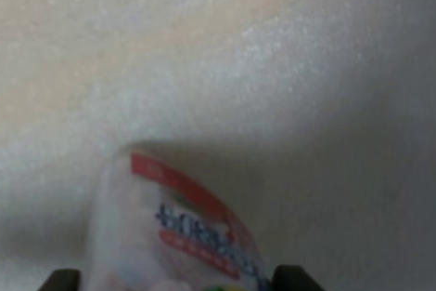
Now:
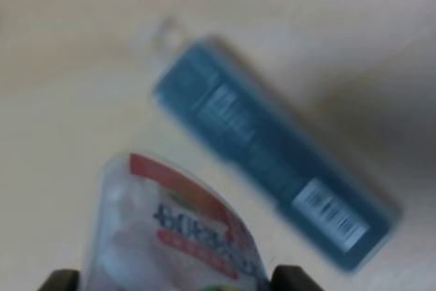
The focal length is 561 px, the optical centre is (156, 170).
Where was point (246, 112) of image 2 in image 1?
out of view
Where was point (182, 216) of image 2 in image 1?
moved
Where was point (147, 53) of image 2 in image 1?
out of view
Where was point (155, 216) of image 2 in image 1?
moved
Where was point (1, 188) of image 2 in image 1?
out of view
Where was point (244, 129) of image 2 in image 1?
out of view
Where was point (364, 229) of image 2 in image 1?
out of view
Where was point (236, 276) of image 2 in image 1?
on the gripper
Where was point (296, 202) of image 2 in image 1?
out of view
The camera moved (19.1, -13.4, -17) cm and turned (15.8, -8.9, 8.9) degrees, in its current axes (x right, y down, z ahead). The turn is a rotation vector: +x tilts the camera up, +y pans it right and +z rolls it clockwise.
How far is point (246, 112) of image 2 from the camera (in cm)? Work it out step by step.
Same point in image 1: out of view, so can't triangulate
Estimated depth: about 24.2 cm
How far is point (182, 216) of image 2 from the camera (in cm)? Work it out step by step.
Same point in image 1: it moved, so can't triangulate
Estimated depth: about 10.3 cm
